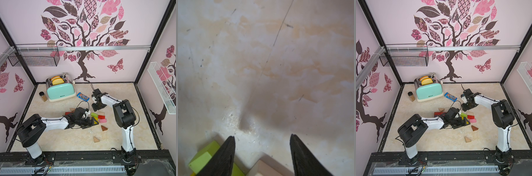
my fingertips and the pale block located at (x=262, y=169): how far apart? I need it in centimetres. Approx. 3.7 centimeters.
